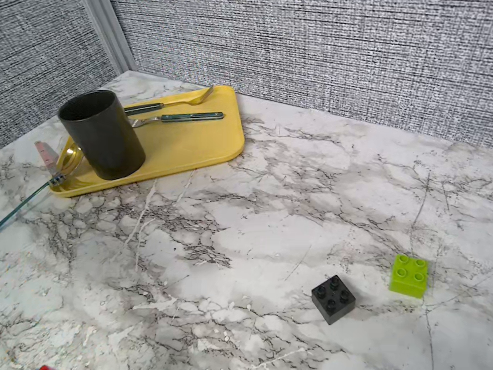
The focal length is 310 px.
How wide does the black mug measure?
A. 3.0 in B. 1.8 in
A
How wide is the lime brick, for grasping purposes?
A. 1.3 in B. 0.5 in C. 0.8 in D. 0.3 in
A
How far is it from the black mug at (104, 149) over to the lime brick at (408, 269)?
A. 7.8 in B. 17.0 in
B
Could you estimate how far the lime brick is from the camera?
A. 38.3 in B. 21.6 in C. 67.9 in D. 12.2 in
D
